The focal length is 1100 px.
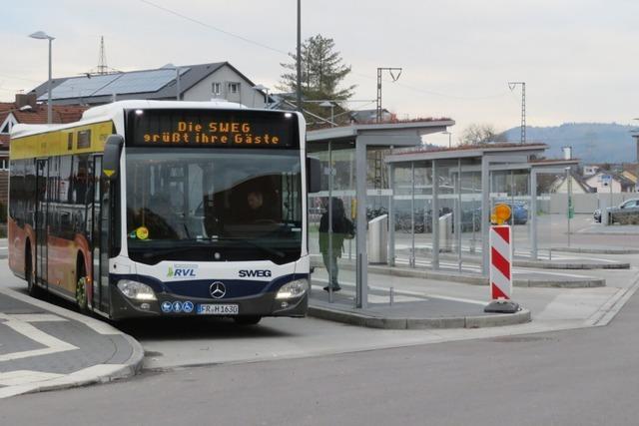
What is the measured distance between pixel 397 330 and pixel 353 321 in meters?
1.02

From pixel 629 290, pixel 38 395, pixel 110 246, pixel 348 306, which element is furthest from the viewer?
pixel 629 290

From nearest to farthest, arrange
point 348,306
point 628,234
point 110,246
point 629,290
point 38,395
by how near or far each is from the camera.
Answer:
point 38,395 → point 110,246 → point 348,306 → point 629,290 → point 628,234

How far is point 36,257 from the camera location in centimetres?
1817

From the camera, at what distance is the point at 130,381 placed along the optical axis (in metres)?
10.2

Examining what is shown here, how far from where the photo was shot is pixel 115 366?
10.5m

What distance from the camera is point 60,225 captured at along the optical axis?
16234mm

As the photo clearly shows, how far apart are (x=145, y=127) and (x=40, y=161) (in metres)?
5.05

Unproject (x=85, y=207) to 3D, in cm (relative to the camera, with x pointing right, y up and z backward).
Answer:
(-312, 8, -1467)

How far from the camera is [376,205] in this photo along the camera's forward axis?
85.0 feet

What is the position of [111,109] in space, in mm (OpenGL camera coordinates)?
(-2610, 1302, -13797)

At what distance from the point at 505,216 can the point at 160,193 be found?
5395 millimetres

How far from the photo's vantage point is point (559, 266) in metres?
28.1

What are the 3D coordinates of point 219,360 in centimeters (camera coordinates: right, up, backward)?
(-109, -161, -1201)

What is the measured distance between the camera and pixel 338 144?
1764 cm

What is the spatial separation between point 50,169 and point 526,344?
26.2 ft

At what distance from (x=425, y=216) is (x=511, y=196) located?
12.6ft

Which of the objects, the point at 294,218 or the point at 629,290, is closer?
the point at 294,218

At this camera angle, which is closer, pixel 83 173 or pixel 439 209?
pixel 83 173

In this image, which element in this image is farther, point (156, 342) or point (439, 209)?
point (439, 209)

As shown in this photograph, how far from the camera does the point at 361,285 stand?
16.5 meters

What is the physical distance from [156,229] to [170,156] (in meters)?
0.92

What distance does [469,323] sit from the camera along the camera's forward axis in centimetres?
1537
